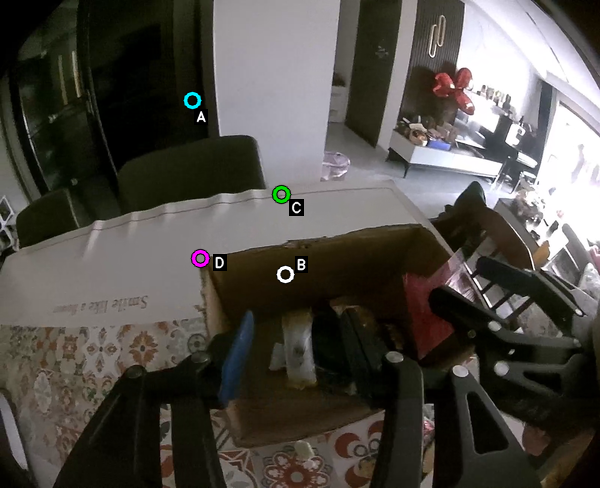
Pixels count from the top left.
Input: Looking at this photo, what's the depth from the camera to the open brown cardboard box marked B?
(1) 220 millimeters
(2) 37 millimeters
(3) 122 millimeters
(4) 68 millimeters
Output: 1
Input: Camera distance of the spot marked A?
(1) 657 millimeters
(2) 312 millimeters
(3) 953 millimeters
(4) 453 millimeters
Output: 3
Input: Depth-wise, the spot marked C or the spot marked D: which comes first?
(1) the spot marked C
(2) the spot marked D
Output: 2
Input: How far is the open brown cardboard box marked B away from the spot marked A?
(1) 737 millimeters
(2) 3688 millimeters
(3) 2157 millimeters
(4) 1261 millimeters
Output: 4
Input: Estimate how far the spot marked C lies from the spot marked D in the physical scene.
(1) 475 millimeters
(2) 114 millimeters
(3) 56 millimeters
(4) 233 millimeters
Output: 4
